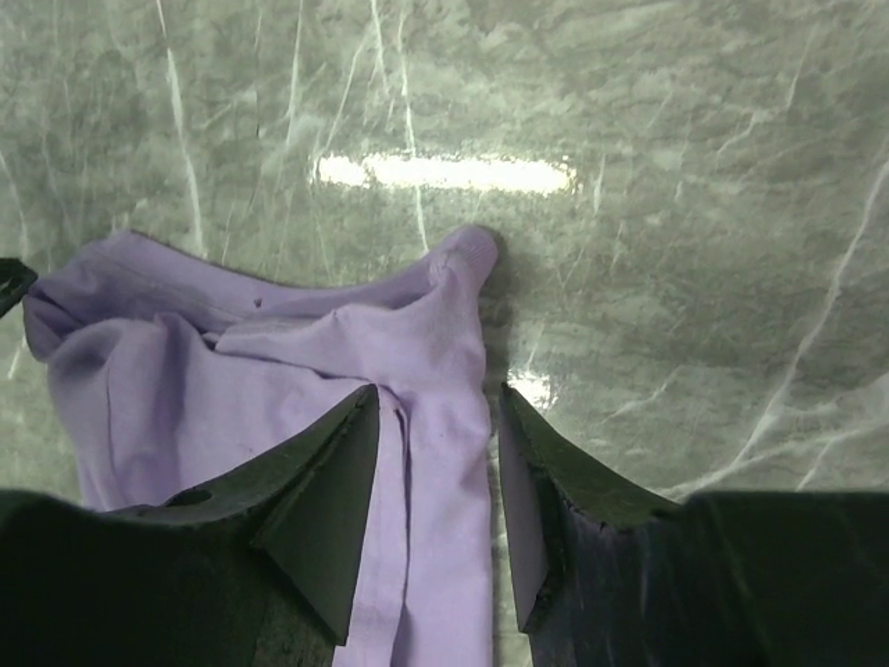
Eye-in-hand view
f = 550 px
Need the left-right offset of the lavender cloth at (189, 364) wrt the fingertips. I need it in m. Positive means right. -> -0.116
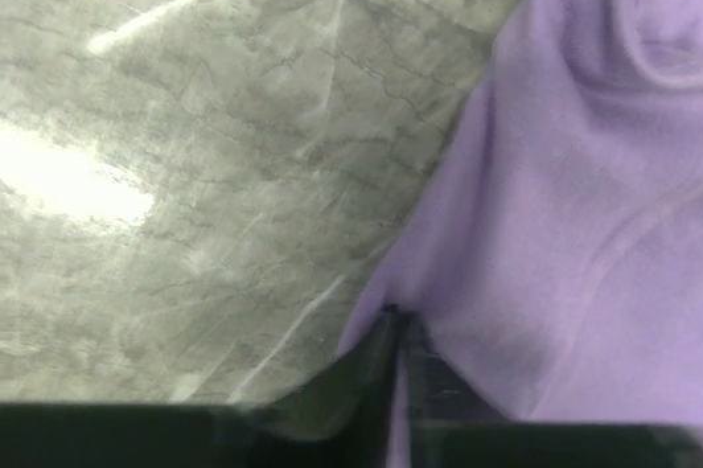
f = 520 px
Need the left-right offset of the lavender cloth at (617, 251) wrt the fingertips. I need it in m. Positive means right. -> 0.066
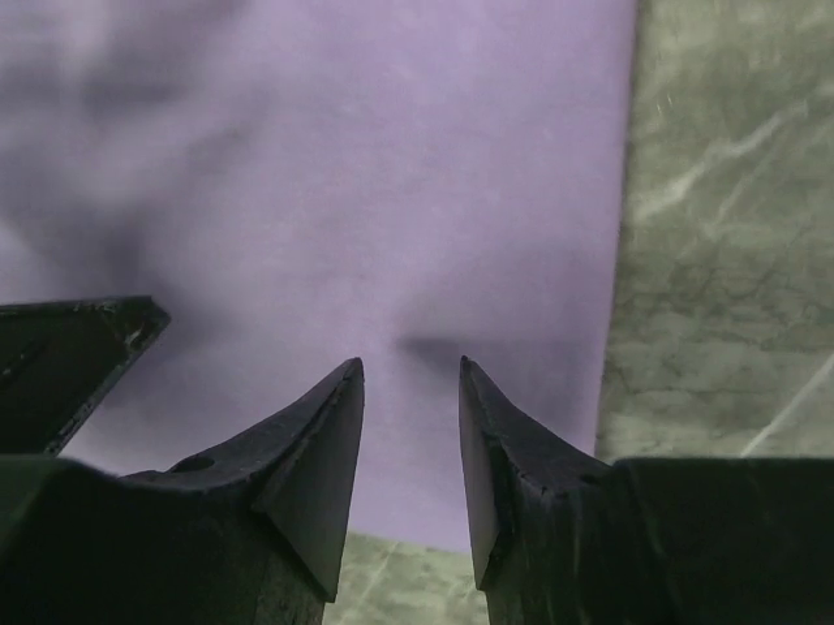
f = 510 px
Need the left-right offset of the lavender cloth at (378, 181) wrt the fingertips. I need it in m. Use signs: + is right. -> -0.010
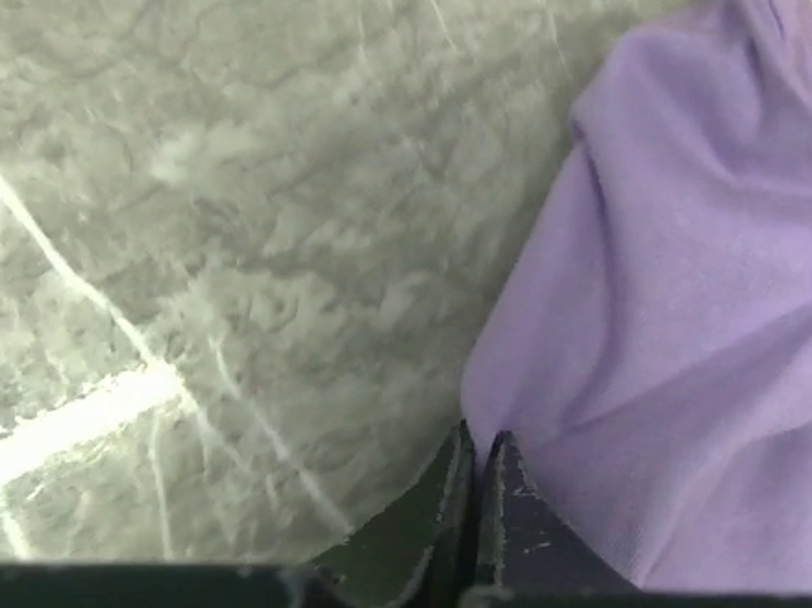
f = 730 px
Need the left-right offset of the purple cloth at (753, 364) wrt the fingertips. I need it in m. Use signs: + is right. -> 0.058
